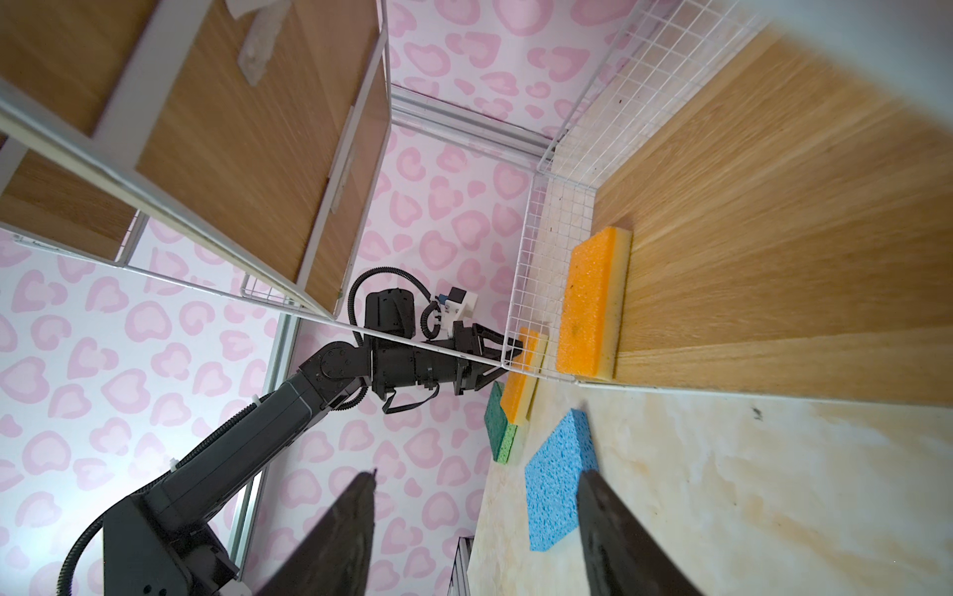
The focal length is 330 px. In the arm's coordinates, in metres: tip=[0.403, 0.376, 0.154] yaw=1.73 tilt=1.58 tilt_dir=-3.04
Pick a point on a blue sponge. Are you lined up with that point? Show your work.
Blue sponge: pixel (564, 456)
Where the gripper would land if lowered straight down: (882, 570)
Gap right in the picture ≈ -0.129 m
Gap up in the picture ≈ 0.155 m
Picture right, in the arm's axes = (cos(yaw), sin(yaw)) = (cos(1.73), sin(1.73)) = (-0.159, 0.987)
Picture up, in the arm's axes = (-sin(yaw), cos(yaw)) = (-0.987, -0.159)
Move = gap right × picture right + gap up × picture up = -0.129 × (-0.159, 0.987) + 0.155 × (-0.987, -0.159) = (-0.132, -0.152) m
Goal = tip + move = (0.403, 0.376) + (-0.132, -0.152) = (0.271, 0.224) m
Distance to move = √((-0.132)² + (-0.152)²) = 0.201 m
Lined up (within 0.02 m)? 0.201 ≥ 0.02, so no
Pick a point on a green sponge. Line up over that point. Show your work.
Green sponge: pixel (501, 431)
Where the gripper would land if lowered straight down: (882, 570)
Gap right in the picture ≈ -0.251 m
Gap up in the picture ≈ 0.306 m
Picture right, in the arm's axes = (cos(yaw), sin(yaw)) = (cos(1.73), sin(1.73)) = (-0.159, 0.987)
Picture up, in the arm's axes = (-sin(yaw), cos(yaw)) = (-0.987, -0.159)
Move = gap right × picture right + gap up × picture up = -0.251 × (-0.159, 0.987) + 0.306 × (-0.987, -0.159) = (-0.262, -0.296) m
Goal = tip + move = (0.403, 0.376) + (-0.262, -0.296) = (0.141, 0.080) m
Distance to move = √((-0.262)² + (-0.296)²) = 0.395 m
Lined up already (within 0.02 m)? 0.395 ≥ 0.02, so no
